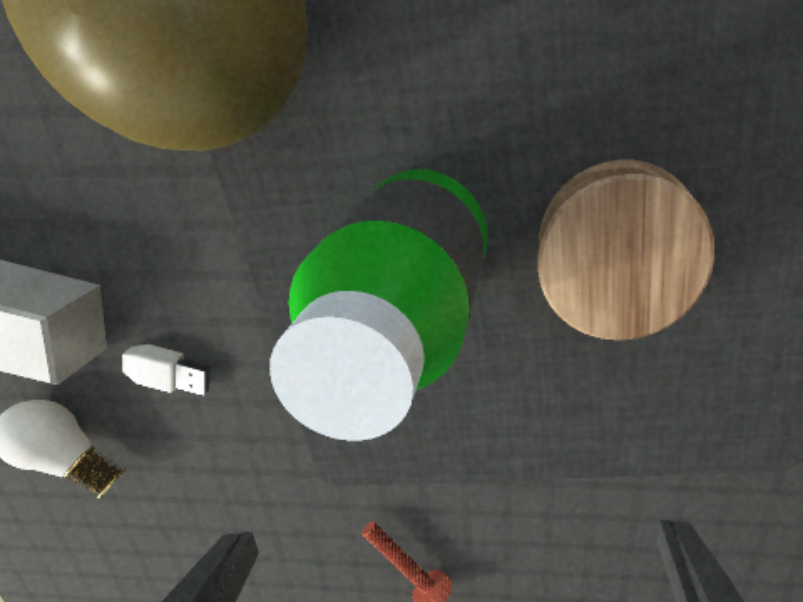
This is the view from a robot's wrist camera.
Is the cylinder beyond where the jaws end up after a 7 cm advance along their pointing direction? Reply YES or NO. YES.
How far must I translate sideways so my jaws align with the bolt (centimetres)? Left 2.7 cm.
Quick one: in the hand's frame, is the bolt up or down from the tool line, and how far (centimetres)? Down 15.7 cm.
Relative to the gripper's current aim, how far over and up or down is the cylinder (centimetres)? Right 4.5 cm / up 1.3 cm.
